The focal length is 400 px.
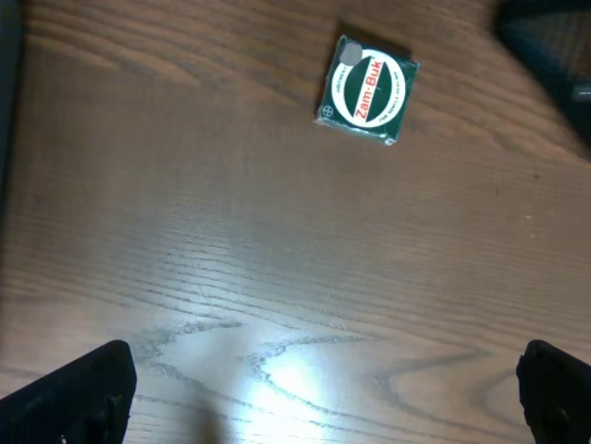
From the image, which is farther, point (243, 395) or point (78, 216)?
point (243, 395)

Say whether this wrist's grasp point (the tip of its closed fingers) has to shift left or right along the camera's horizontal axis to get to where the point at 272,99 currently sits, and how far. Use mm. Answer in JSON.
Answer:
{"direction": "left", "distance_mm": 23}

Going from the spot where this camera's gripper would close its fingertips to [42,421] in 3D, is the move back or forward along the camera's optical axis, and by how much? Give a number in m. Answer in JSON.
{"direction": "back", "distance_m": 0.021}

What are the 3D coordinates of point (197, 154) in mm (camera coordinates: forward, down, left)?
(318, -52, 76)

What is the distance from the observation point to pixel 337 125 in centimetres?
29.8

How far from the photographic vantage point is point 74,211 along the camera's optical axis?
0.318 m

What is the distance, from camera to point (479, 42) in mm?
317

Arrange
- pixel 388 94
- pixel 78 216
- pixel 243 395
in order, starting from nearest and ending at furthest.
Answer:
1. pixel 388 94
2. pixel 78 216
3. pixel 243 395

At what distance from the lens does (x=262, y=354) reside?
0.342 metres

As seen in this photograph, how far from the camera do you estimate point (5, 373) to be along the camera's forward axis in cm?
33.2

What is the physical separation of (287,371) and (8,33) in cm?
32.0

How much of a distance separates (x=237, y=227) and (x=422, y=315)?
7.00 inches

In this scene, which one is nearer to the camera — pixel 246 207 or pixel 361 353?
pixel 246 207

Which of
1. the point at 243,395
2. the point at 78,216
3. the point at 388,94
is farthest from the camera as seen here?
the point at 243,395

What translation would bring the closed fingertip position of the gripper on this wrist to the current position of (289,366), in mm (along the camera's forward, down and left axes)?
(250, 91, 10)

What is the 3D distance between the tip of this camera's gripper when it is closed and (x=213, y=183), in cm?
24.5

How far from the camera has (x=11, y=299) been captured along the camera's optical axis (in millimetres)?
324

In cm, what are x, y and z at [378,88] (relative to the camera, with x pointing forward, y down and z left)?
(29.2, -9.9, -6.2)

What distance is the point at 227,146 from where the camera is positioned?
31.8cm

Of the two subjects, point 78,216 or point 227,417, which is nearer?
point 78,216

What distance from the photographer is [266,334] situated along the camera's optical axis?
0.340m

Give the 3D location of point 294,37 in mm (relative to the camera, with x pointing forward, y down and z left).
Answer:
(310, -142, 0)

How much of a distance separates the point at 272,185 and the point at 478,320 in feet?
0.717

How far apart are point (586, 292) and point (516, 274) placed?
75 millimetres

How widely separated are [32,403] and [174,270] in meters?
0.262

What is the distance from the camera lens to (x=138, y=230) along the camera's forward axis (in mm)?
323

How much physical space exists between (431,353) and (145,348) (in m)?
0.245
